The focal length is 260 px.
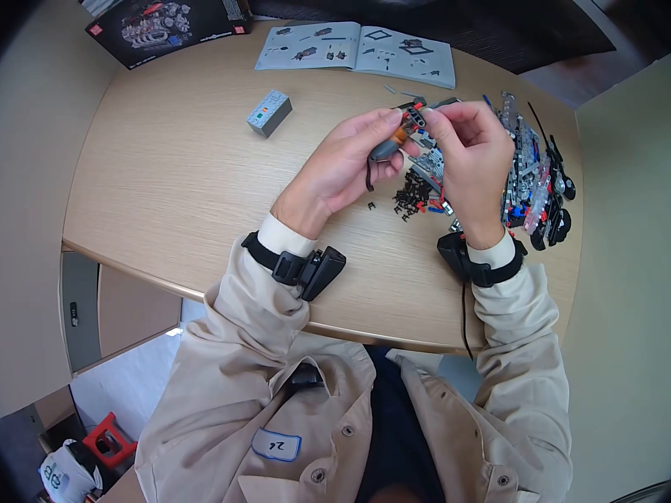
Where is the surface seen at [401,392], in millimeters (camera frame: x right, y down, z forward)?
(90, 194, 308)

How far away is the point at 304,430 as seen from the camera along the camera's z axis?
0.203m

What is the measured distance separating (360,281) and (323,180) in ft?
0.556

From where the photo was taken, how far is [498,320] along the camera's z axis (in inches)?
10.57

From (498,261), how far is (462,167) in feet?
0.355

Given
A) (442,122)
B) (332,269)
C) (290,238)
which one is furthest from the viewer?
(332,269)

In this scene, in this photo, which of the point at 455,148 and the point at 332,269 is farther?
the point at 332,269

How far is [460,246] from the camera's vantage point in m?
0.287

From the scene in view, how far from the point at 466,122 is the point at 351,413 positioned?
0.317 meters

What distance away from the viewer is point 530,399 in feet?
0.639

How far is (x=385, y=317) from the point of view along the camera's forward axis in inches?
14.01

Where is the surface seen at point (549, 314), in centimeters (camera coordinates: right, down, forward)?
(26.6, 7.7, 23.0)

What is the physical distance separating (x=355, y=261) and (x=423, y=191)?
0.141 meters

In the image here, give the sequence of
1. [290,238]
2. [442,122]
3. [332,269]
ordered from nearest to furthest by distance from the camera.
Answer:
[442,122] → [290,238] → [332,269]

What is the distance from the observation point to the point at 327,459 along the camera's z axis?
139 millimetres

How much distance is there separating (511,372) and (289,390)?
0.981 feet

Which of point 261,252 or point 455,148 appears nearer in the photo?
point 455,148

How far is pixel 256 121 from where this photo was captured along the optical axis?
32.1cm

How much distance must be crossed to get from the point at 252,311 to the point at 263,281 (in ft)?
0.130

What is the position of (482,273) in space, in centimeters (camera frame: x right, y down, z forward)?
(16.6, 2.4, 25.6)

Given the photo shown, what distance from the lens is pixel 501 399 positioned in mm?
221

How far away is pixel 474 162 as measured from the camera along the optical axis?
0.190 metres
